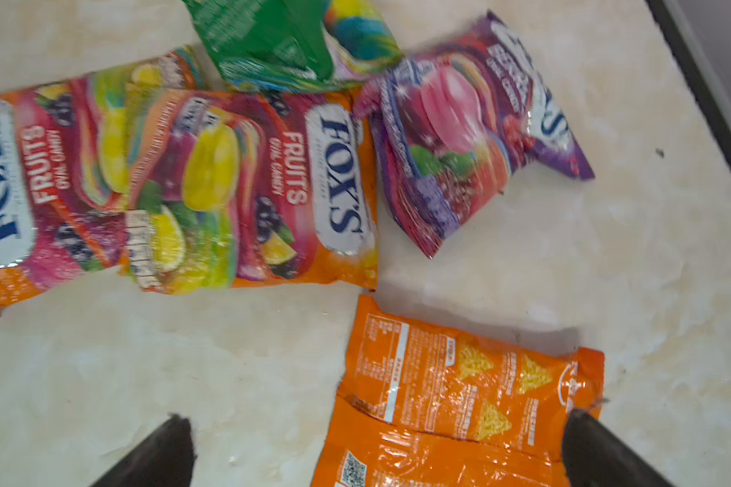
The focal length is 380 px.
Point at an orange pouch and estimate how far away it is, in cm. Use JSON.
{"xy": [452, 383], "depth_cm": 20.7}
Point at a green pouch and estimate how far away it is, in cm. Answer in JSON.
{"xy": [290, 28], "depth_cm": 25.4}
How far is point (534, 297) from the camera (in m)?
0.25
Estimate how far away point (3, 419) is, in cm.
22.1
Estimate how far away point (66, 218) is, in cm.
22.3
